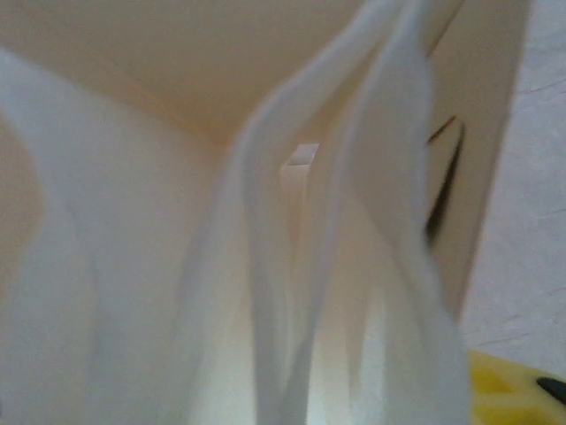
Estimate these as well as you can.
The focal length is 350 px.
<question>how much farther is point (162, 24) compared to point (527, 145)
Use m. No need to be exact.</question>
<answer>0.03 metres</answer>
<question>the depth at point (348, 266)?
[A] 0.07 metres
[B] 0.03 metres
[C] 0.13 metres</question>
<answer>C</answer>
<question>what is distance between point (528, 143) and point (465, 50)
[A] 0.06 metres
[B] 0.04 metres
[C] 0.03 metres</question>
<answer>B</answer>
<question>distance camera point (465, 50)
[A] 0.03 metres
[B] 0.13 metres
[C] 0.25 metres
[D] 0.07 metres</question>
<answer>B</answer>
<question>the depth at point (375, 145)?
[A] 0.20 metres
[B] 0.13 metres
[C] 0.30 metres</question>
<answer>B</answer>
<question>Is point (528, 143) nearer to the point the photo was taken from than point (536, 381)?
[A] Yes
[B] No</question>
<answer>B</answer>
